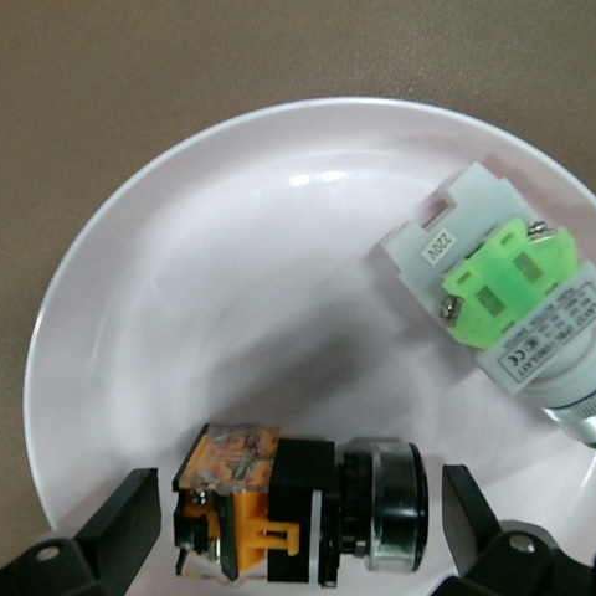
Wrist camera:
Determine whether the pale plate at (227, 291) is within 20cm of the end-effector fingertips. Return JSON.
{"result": true}
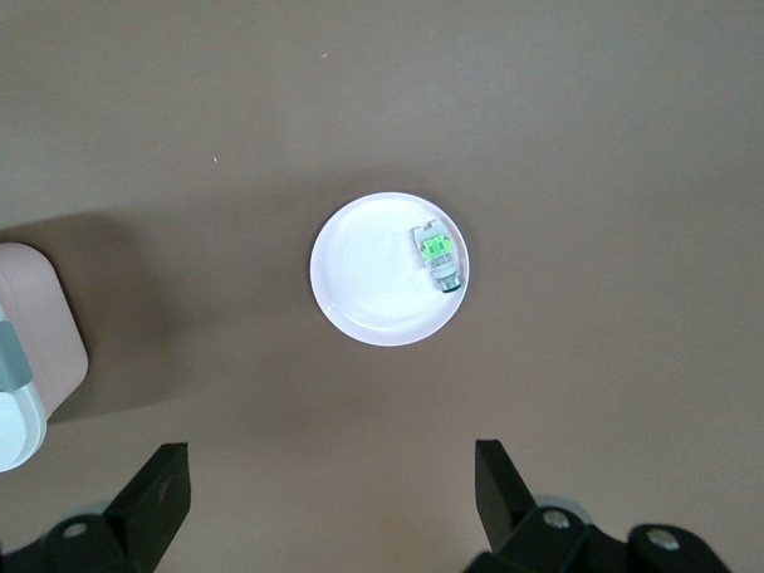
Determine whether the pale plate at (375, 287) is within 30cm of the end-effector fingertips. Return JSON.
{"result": false}
